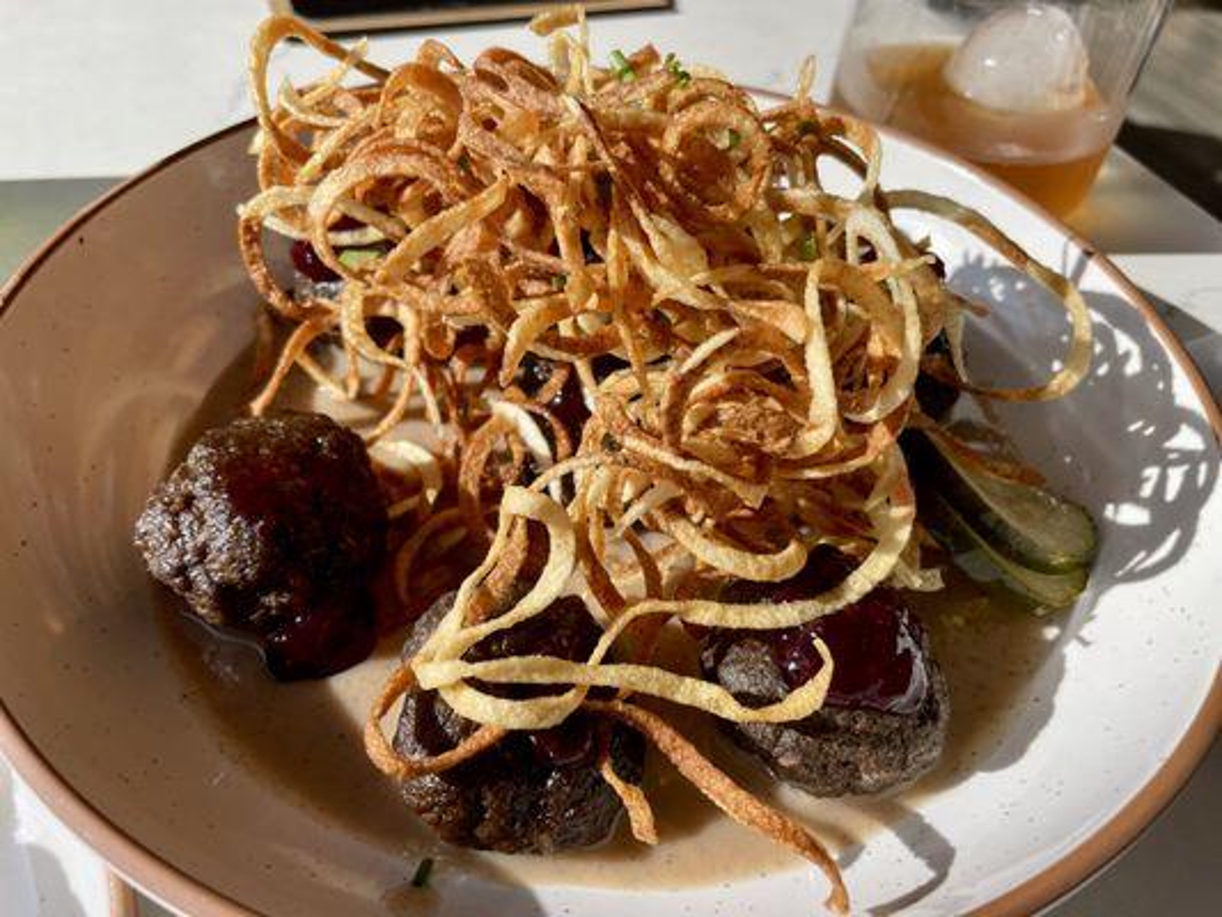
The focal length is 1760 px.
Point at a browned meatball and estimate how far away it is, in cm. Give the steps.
Position in the image: (273, 539)
Edge pixels: (212, 432), (347, 665)
Size in the image = sqrt((347 - 212)^2 + (665 - 432)^2) = 269 px
True size ≈ 4.8 cm
Depth = focal length * true size / size in the image = 1760 * 4.8 / 269 = 31.4 cm
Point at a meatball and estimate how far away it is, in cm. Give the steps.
Position in the image: (521, 762)
Edge pixels: (452, 594), (533, 851)
Size in the image = sqrt((533 - 452)^2 + (851 - 594)^2) = 269 px
True size ≈ 4.4 cm
Depth = focal length * true size / size in the image = 1760 * 4.4 / 269 = 28.8 cm
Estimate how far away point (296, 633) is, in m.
0.315
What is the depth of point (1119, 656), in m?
0.318
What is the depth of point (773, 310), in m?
0.291
